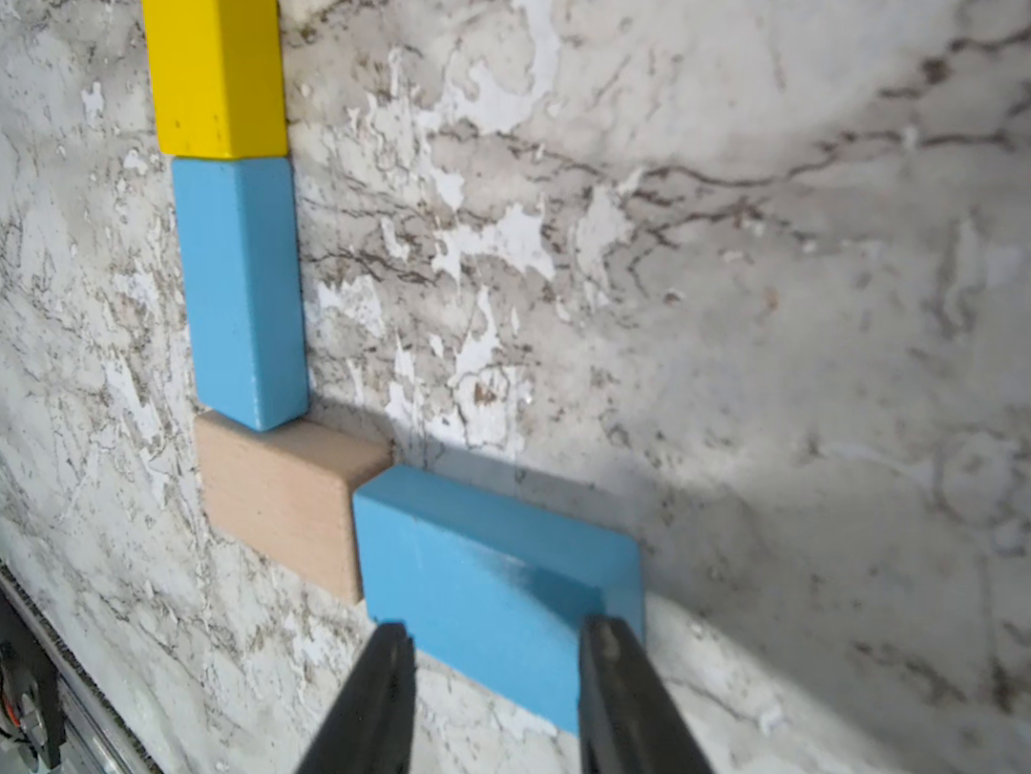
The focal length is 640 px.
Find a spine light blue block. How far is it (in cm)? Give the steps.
Pixel: (493, 573)
Edge pixels: (447, 663), (530, 505)
Size in the image = √((530 − 447)² + (663 − 505)²) = 178 px
True size ≈ 3.3 cm
Distance from the camera = focal length × true size ÷ size in the image = 640 × 3.3 ÷ 178 = 11.9 cm
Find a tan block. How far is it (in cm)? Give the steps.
Pixel: (283, 478)
Edge pixels: (268, 557), (298, 421)
Size in the image = √((298 − 268)² + (557 − 421)²) = 139 px
True size ≈ 3.2 cm
Distance from the camera = focal length × true size ÷ size in the image = 640 × 3.2 ÷ 139 = 14.7 cm
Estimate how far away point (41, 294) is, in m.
0.27
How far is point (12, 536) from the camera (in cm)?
37.6
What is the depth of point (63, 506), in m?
0.30
